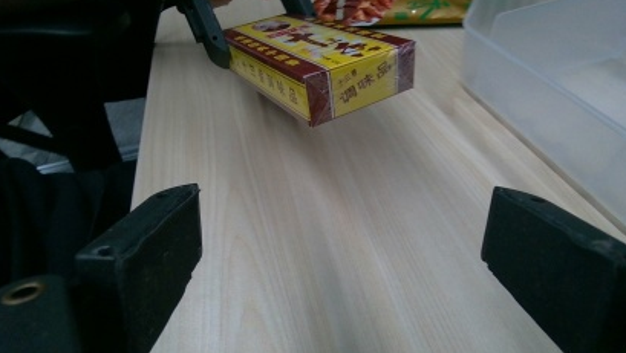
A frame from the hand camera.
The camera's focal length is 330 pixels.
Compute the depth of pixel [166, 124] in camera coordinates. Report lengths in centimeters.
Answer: Around 27.7 cm
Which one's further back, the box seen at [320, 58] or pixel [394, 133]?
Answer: Pixel [394, 133]
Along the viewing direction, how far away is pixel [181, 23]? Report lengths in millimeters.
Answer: Around 412 mm
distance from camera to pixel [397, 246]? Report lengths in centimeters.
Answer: Around 18.2 cm
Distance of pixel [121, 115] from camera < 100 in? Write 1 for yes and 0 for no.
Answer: 1
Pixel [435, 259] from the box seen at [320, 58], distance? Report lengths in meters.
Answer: Around 0.117 m
